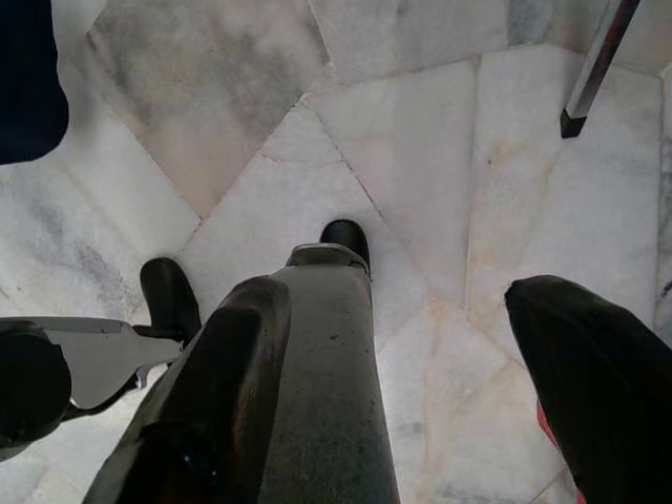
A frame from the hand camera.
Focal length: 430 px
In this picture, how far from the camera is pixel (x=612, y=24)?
0.433 m.
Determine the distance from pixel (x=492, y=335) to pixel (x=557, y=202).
0.206 m.
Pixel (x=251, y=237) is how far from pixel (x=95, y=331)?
0.264 m.
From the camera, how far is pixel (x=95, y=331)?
0.401 m.
